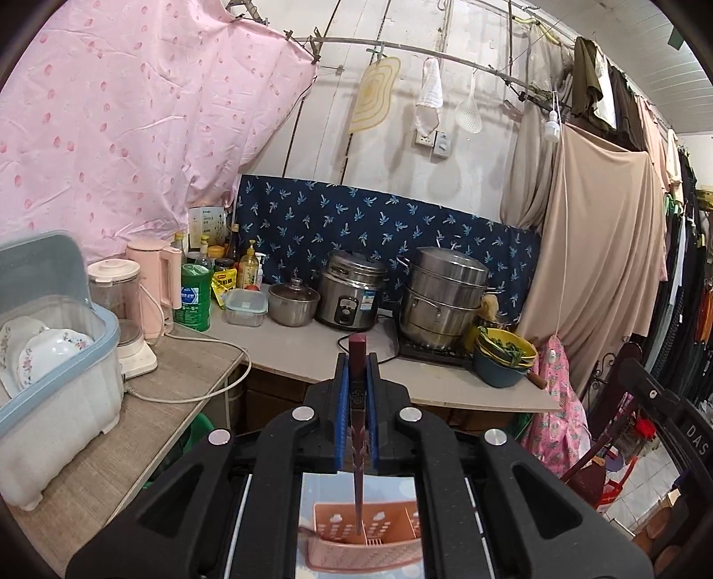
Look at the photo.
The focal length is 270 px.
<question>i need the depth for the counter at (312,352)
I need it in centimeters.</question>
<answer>Roughly 80.8 centimeters from the viewpoint.</answer>
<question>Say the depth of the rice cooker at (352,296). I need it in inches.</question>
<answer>It's roughly 37.5 inches from the lens.</answer>
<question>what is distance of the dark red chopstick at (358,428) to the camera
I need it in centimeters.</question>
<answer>Maybe 11.0 centimeters.</answer>
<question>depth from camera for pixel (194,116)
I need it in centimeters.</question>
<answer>Looks like 67.4 centimeters.</answer>
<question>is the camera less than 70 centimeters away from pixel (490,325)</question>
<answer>No</answer>
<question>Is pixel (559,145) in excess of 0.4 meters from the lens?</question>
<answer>Yes</answer>
